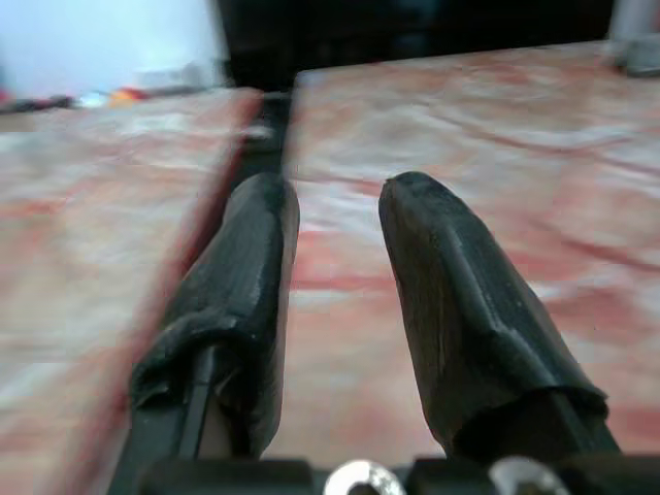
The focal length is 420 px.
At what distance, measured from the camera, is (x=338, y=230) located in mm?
340

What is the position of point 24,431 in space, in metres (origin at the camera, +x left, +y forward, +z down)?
(0.167, 0.227, 0.106)

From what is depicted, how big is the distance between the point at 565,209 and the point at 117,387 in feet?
1.150

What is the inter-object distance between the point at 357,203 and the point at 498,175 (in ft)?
0.459

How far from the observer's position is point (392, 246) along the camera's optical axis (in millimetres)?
97

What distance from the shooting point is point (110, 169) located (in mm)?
599

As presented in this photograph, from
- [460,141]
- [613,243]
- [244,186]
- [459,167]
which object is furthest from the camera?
[460,141]

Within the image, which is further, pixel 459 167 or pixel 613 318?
pixel 459 167

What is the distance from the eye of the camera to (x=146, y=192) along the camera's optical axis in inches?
19.64

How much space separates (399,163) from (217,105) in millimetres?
579

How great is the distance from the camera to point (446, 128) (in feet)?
1.701

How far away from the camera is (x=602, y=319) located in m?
0.229

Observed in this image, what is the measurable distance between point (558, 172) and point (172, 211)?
0.388 meters

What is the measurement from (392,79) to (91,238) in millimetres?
661

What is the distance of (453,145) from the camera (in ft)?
1.532

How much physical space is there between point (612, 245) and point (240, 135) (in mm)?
552

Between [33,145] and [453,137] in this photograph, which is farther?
[33,145]

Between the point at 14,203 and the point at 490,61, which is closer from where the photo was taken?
the point at 14,203

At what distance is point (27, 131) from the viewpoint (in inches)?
36.14

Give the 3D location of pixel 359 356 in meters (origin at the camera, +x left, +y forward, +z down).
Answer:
(-0.018, 0.226, 0.064)

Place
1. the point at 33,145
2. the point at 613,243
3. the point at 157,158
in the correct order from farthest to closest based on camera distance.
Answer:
the point at 33,145
the point at 157,158
the point at 613,243

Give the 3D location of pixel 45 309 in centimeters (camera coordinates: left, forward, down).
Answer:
(21.9, 32.0, 5.5)

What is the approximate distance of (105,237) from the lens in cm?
41.1
